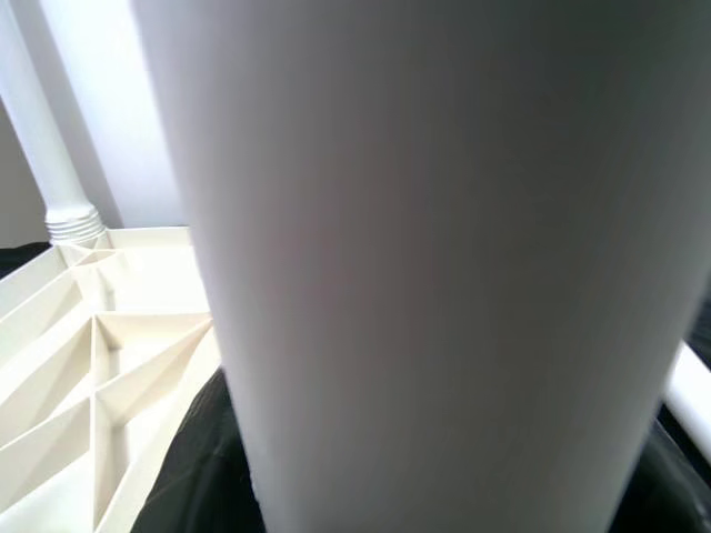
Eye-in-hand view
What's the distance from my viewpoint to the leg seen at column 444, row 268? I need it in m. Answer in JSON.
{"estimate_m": 0.045}
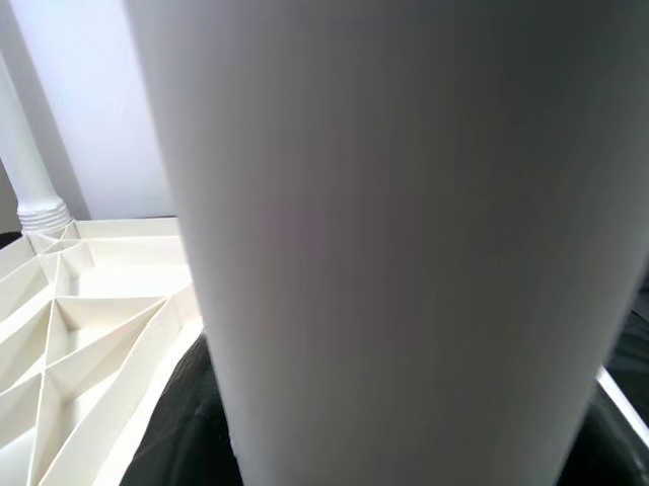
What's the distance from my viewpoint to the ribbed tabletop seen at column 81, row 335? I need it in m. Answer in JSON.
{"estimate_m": 0.281}
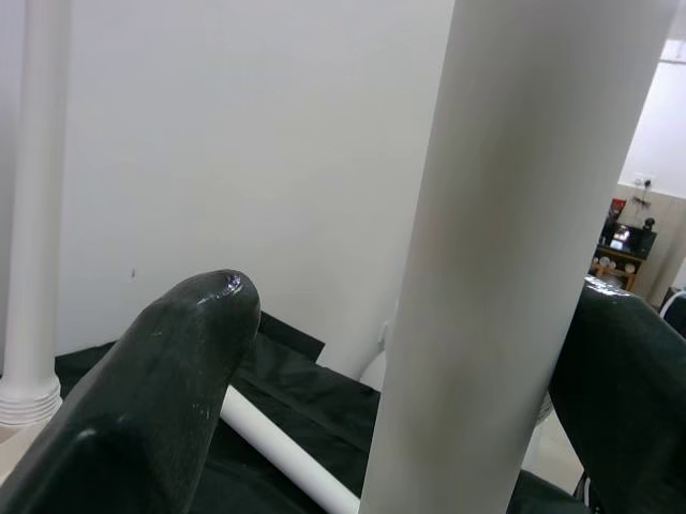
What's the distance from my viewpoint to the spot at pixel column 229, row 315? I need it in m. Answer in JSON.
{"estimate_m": 0.082}
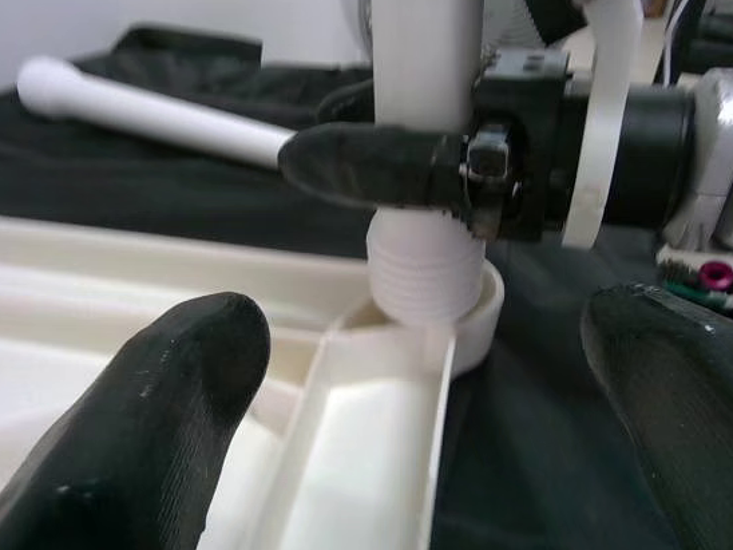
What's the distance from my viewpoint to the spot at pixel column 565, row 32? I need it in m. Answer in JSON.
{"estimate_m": 0.151}
